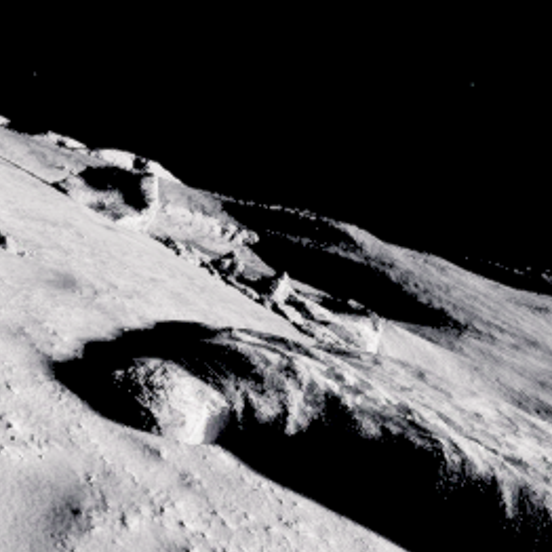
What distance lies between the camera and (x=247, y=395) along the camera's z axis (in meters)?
7.07

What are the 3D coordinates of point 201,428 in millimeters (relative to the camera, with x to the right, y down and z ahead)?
(-564, 1326, 6460)

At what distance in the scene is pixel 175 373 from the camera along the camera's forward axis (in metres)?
6.90

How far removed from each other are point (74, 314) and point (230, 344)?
183 cm

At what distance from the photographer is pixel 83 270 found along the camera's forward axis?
11281 mm

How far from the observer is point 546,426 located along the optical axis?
16144mm

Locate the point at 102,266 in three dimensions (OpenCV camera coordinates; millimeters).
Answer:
(-2765, -227, 12525)

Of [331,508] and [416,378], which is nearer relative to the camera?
[331,508]

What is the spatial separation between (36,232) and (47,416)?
23.9ft

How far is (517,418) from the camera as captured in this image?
1579 centimetres

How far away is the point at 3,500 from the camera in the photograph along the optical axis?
434cm

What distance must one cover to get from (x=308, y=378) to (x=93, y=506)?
341cm

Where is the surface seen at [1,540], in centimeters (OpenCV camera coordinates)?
(-131, 131, 400)

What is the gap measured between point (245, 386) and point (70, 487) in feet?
8.53

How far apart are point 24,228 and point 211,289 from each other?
7.25m

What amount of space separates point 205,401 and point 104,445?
125 centimetres

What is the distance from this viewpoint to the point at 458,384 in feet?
55.0

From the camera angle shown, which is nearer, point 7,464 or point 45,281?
point 7,464

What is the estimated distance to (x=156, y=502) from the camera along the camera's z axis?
16.9 ft

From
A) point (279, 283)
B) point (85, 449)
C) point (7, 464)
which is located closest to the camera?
point (7, 464)

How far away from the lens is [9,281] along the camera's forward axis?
8.48 metres

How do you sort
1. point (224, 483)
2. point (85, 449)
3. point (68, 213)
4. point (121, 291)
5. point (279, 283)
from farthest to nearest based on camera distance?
point (279, 283)
point (68, 213)
point (121, 291)
point (224, 483)
point (85, 449)

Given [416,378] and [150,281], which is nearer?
[150,281]
